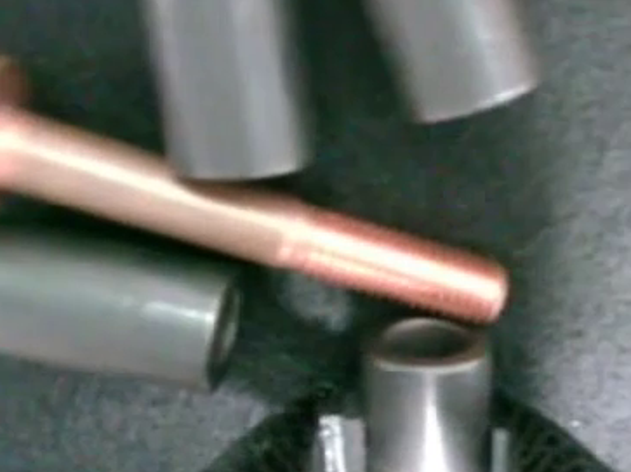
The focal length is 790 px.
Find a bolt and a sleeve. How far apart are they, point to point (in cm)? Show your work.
Bolt: at (195, 203), depth ≈ 11.9 cm
Sleeve: at (428, 471), depth ≈ 11.8 cm
Difference in the image plane ≈ 5.3 cm
Depth difference = 11.9 − 11.8 = 0.1 cm
Straight-line distance = √(difference in the image plane² + depth difference²) = √(5.3² + 0.1²) = 5.3 cm
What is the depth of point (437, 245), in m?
0.13
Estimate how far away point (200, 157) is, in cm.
11.1
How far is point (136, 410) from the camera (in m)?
0.14
